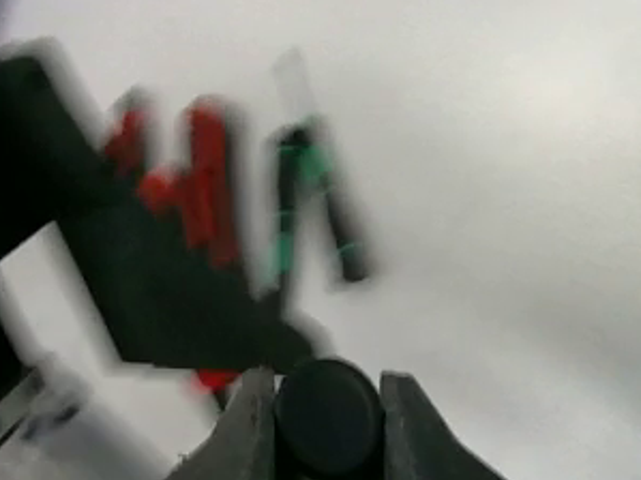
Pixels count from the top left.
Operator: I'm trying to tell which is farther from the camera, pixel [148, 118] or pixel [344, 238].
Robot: Pixel [148, 118]
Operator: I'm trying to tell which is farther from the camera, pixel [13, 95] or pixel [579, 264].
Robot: Pixel [579, 264]
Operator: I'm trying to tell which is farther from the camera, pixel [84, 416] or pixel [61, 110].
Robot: Pixel [84, 416]
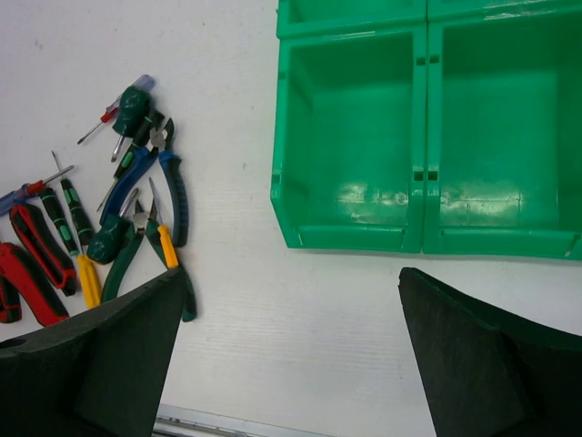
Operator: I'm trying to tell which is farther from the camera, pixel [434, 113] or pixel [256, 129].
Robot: Pixel [256, 129]
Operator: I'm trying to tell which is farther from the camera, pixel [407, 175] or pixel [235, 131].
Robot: Pixel [235, 131]
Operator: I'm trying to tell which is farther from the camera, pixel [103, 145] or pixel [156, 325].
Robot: Pixel [103, 145]
